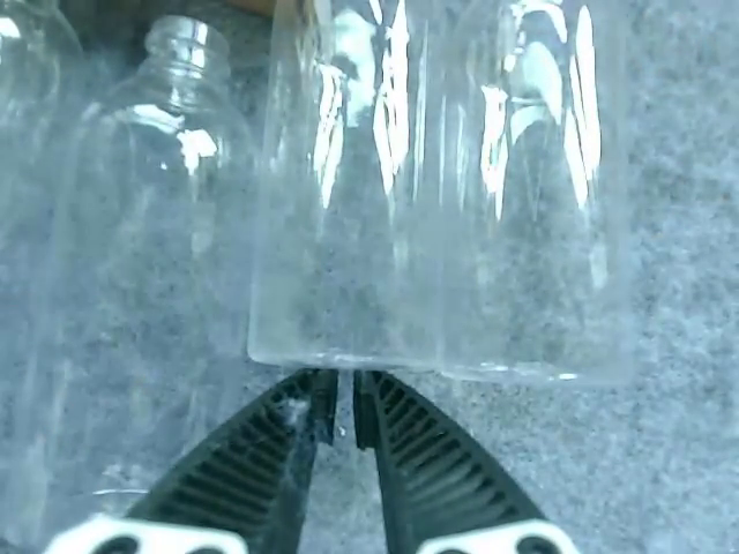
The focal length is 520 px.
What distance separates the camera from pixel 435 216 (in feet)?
0.461

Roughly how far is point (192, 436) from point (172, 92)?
90 millimetres

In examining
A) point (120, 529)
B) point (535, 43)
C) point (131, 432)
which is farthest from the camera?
point (535, 43)

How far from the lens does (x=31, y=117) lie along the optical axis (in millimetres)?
137

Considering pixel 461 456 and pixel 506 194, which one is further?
pixel 506 194

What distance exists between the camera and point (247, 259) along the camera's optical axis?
0.136 m

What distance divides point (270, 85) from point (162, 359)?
0.078 m

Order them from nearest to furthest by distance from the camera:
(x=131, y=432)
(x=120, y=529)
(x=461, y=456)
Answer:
(x=120, y=529) < (x=461, y=456) < (x=131, y=432)

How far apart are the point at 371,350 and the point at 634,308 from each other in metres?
0.072

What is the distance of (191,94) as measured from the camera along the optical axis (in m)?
0.141

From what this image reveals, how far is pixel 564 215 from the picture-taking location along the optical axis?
0.143m

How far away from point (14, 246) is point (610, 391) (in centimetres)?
15.8

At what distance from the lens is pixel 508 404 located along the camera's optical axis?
5.33 inches

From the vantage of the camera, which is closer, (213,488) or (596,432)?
(213,488)

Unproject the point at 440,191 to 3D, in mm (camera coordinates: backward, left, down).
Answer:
(-141, -16, -24)

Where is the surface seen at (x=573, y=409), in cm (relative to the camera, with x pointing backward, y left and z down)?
(-13.6, -5.0, 3.4)

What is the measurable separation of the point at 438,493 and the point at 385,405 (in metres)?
0.025

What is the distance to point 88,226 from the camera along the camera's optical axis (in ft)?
0.441

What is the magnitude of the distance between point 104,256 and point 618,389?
0.452ft

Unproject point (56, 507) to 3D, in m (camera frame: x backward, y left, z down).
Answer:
(-0.125, 0.079, 0.055)

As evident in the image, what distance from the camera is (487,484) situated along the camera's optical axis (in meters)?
0.087

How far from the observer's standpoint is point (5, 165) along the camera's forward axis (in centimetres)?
13.5

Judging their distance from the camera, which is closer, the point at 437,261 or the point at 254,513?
the point at 254,513
